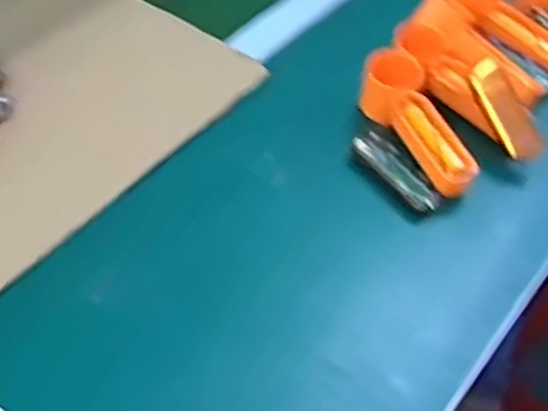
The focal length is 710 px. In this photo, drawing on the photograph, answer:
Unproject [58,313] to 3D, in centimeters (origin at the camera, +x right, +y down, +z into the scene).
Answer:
(-14.1, 7.1, 46.2)

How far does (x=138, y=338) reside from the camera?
470mm

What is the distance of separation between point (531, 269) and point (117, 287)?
11.42 inches

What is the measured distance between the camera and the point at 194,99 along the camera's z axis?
2.009 feet

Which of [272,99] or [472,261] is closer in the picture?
[472,261]

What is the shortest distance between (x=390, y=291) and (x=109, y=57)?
0.314m

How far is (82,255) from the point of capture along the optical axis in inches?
18.95

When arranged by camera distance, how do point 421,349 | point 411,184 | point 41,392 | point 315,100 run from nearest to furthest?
point 41,392
point 421,349
point 411,184
point 315,100

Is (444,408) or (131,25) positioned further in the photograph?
(131,25)

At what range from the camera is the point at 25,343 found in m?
0.450

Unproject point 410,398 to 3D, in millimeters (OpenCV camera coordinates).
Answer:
(90, 128, 478)

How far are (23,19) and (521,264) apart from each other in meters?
0.481

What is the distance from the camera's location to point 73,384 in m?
0.444

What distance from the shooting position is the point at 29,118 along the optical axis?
0.579 metres

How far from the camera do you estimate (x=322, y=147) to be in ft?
1.864

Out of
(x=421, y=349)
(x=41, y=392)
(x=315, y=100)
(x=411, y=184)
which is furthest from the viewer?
(x=315, y=100)

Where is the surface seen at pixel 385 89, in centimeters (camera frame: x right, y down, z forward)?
(8.8, -9.2, 56.3)

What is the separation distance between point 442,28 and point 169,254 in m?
0.307

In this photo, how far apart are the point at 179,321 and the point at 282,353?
0.241 ft

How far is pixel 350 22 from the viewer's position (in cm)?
65.5

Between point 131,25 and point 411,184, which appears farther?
point 131,25

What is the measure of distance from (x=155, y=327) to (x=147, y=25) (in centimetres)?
29.3

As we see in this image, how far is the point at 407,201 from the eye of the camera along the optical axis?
1.743ft
